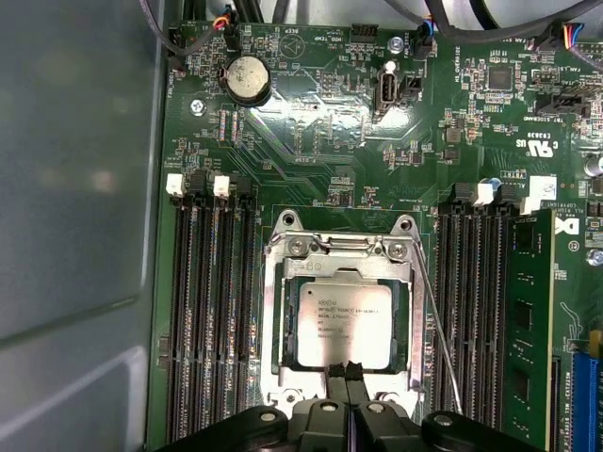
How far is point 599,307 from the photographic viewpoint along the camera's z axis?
177 mm

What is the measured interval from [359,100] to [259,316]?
0.114 meters

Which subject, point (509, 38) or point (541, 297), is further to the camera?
point (509, 38)

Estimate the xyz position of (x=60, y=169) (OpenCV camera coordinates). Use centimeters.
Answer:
(-7.0, -1.9, 10.9)

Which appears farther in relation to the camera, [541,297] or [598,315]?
[598,315]

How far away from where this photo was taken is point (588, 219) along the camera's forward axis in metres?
0.179

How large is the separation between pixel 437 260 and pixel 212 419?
0.424 feet

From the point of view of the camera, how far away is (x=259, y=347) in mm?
175

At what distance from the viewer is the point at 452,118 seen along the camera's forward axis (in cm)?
18.0

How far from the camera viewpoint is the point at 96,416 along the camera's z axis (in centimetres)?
14.0

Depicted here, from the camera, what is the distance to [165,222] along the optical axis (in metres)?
0.175

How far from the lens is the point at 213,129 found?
0.180 m

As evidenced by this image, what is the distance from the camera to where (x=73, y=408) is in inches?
4.88

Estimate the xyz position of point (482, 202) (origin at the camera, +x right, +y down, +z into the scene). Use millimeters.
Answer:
(80, -13, 162)

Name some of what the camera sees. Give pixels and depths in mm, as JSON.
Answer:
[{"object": "small flat silvery cpu", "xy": [344, 325], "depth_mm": 169}, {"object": "thin silver-frame cpu cover", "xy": [339, 265], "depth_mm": 170}, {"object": "green board", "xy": [311, 123], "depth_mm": 180}]

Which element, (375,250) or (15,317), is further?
(375,250)

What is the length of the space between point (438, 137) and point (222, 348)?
0.144 metres

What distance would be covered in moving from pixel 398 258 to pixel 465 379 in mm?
66
